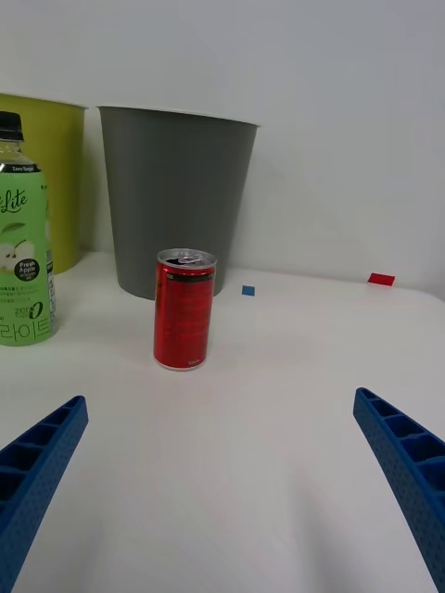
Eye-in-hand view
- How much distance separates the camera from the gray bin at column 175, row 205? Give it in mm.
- Roughly 423 mm
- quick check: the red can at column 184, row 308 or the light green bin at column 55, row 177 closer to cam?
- The red can
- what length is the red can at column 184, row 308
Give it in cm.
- Roughly 11.4 cm
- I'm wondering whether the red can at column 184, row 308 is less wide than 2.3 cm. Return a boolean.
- False
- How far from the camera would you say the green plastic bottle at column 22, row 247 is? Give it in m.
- Roughly 0.316 m
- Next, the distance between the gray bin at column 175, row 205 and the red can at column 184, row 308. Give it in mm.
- Roughly 162 mm
